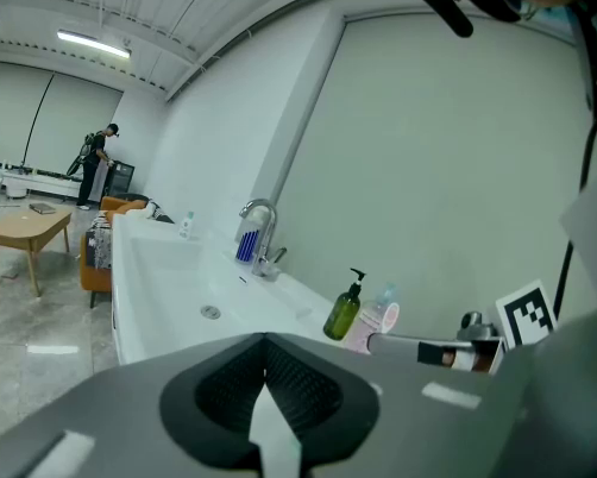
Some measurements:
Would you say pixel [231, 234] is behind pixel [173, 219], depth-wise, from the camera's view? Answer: No.
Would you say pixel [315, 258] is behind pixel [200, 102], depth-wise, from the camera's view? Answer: No.
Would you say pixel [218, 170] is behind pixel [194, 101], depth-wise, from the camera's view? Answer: No.
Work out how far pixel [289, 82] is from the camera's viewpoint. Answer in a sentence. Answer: From where the picture was taken, pixel [289, 82] is about 30.9 inches away.
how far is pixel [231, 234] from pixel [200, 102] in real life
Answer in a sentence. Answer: The actual distance between pixel [200, 102] and pixel [231, 234] is close to 72.2 inches.
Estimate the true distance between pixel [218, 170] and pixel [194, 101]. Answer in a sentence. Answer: distance from pixel [218, 170] to pixel [194, 101] is roughly 65.9 inches
